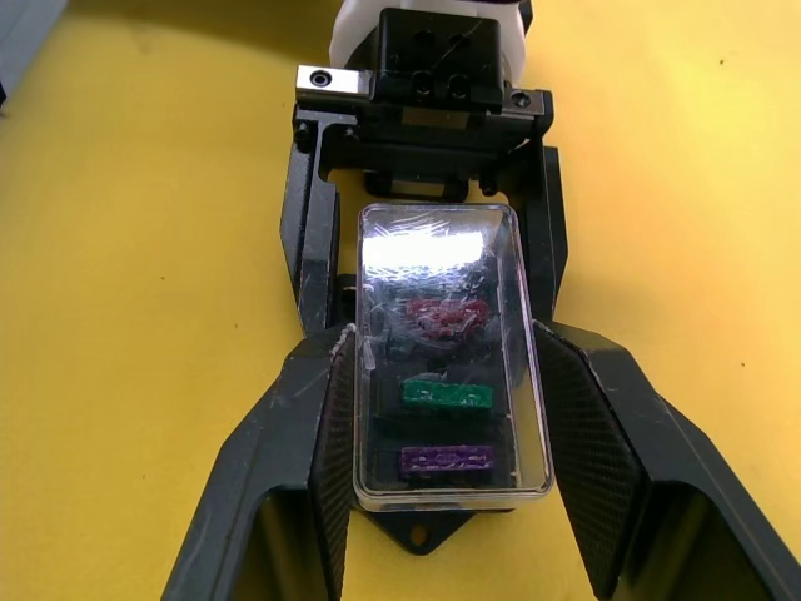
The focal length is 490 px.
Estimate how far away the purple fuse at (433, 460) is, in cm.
10.1
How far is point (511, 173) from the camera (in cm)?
16.1
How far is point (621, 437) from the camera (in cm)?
6.2
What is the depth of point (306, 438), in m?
0.063
